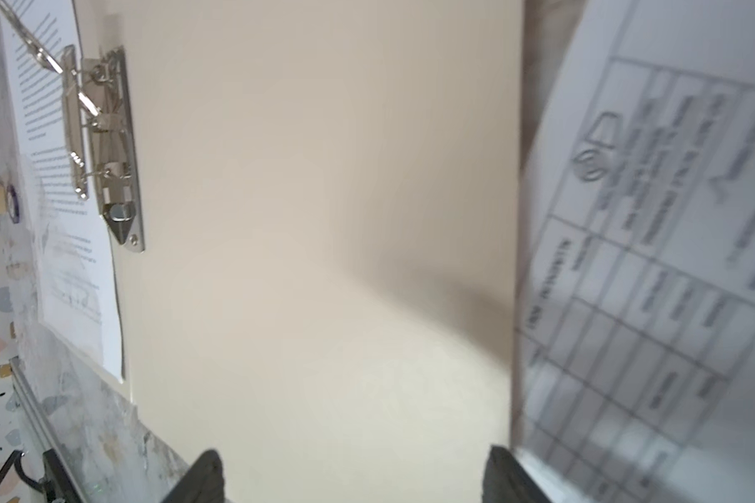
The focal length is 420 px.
Which way is the small silver metal clip at (97, 122) from the fingertips, left or right, and how far? Answer: 13.4 cm to the left
Depth of the small silver metal clip at (97, 122) from the viewer? Answer: 22.3 cm
